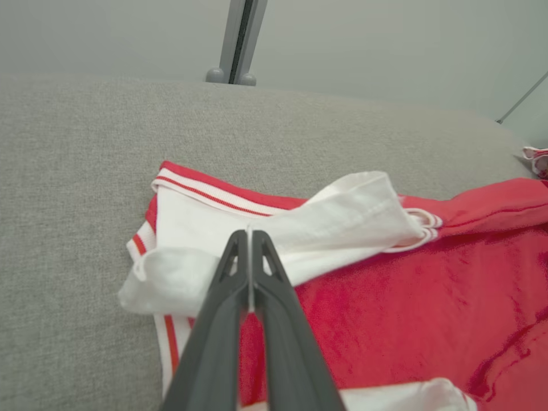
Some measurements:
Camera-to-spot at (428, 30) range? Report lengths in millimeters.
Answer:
710 millimetres
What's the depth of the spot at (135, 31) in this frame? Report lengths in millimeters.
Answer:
510 millimetres
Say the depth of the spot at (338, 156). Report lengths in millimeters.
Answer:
273 millimetres
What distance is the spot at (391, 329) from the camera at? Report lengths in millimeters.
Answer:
161 millimetres
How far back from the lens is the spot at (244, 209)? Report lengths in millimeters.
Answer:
182 millimetres
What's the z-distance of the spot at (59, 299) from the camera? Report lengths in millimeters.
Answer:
123 millimetres
